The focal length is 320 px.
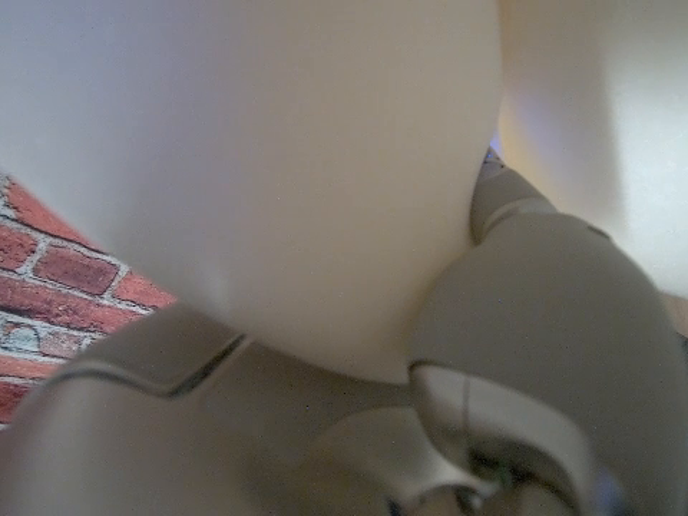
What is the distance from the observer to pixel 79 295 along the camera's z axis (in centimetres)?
54.0

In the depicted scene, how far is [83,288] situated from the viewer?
0.537 m

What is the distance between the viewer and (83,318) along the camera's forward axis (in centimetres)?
56.1

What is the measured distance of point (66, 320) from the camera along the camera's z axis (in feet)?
1.817

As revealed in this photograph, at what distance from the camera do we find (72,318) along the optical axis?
0.555 metres

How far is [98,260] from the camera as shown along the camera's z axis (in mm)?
524

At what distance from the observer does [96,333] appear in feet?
1.900
